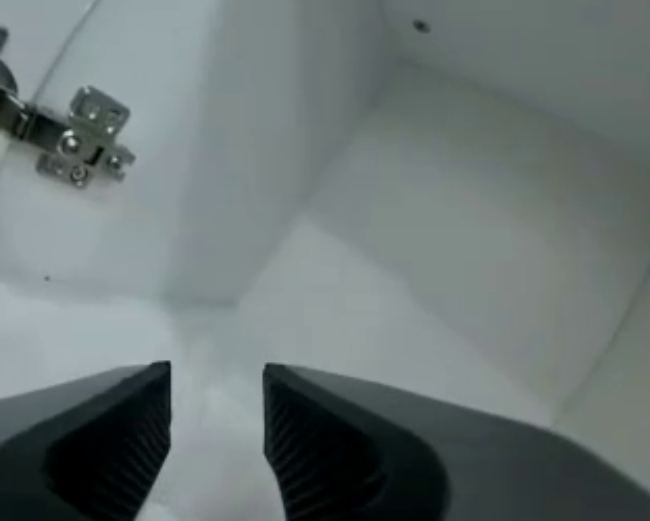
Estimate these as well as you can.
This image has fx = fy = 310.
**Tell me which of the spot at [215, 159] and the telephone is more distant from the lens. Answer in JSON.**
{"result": null}

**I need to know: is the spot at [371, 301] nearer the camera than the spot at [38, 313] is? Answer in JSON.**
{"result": false}

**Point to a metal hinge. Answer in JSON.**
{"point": [13, 121]}

